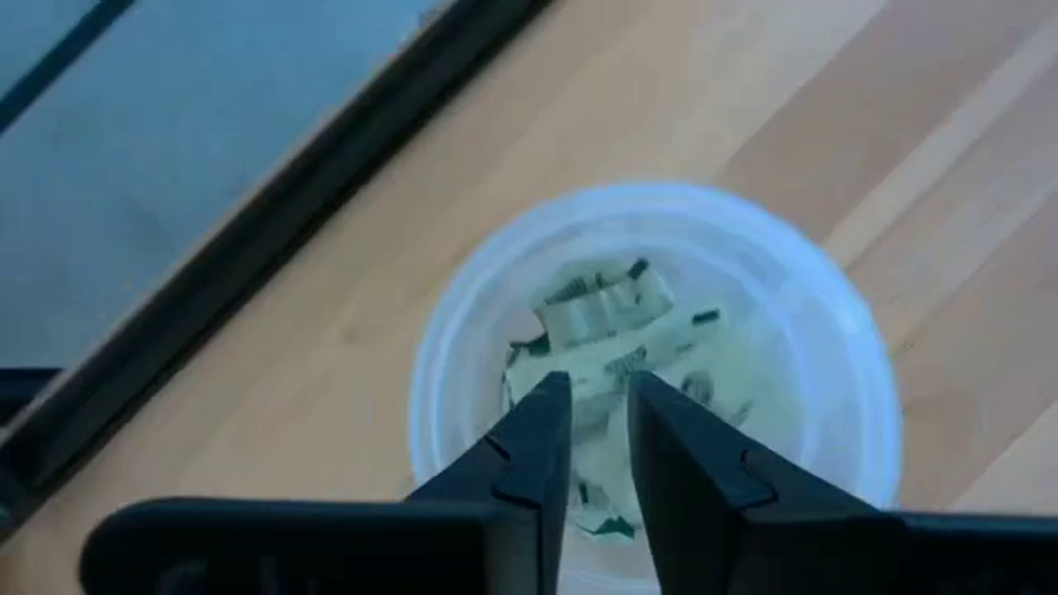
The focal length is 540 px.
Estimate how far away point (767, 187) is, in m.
0.205
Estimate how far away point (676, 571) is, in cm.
7.6
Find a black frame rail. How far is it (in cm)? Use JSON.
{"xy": [283, 215], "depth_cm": 21.0}
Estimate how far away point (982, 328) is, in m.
0.191
